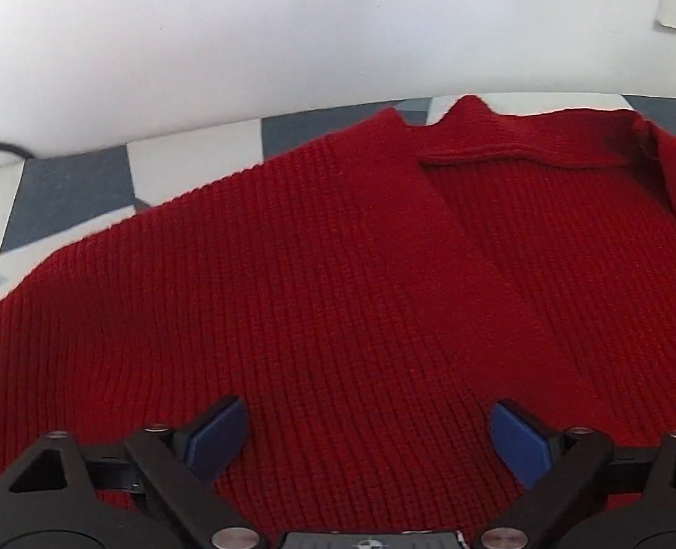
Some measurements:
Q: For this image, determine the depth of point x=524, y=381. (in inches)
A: roughly 5.4 inches
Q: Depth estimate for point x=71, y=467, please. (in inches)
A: roughly 2.9 inches
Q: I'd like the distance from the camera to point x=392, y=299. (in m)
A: roughly 0.160 meters
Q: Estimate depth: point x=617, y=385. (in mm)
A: roughly 139 millimeters
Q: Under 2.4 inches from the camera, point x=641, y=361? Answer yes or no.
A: no
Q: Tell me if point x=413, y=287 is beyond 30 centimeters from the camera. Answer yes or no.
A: no
